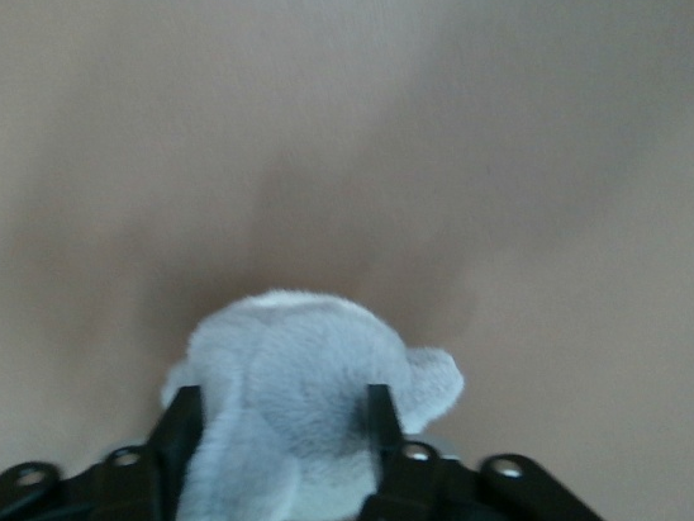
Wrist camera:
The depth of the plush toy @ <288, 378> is 15.3 cm.
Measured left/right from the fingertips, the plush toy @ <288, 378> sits 0.2 cm right.
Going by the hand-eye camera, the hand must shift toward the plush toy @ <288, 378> up.
